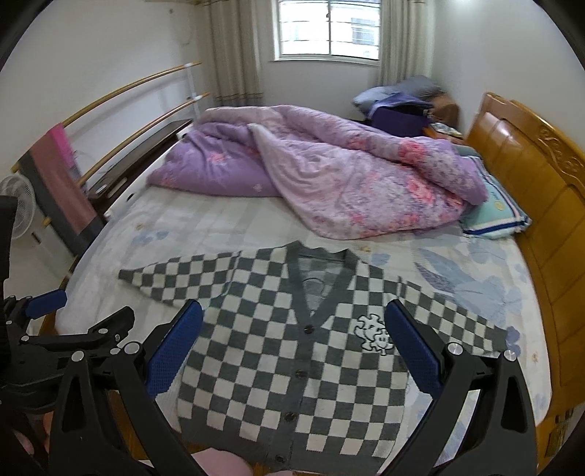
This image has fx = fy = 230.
The surface at 391,182 has a depth from the camera of 76.1 centimeters.
In this photo, of the surface at 193,185 and the surface at 327,240, the more distant one is the surface at 193,185.
Between the surface at 280,378 and the surface at 466,284, the lens is nearest to the surface at 280,378.
The straight-line distance between the surface at 193,185 and the surface at 199,268 is 47.5 centimeters.
